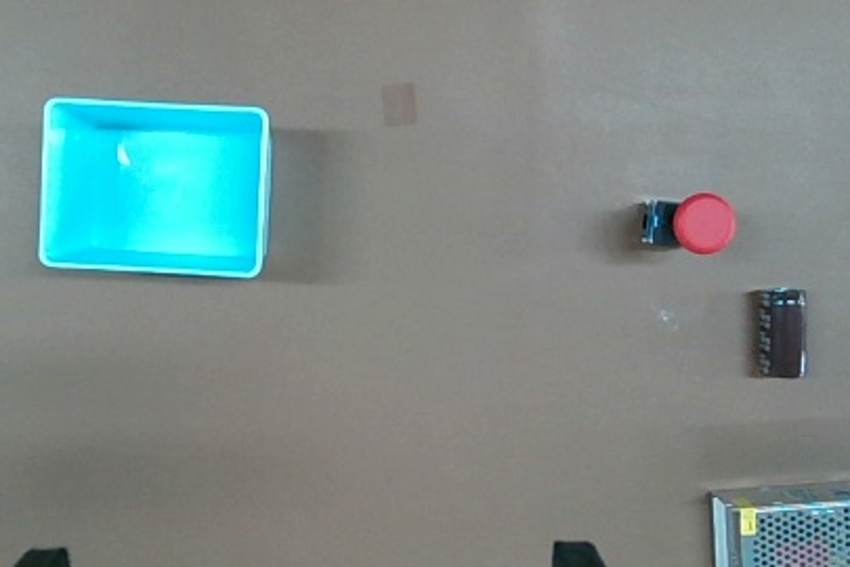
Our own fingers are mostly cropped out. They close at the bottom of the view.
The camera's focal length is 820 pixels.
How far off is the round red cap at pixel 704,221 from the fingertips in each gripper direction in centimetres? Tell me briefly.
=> Estimate: 22cm right, 5cm up and 35cm forward.
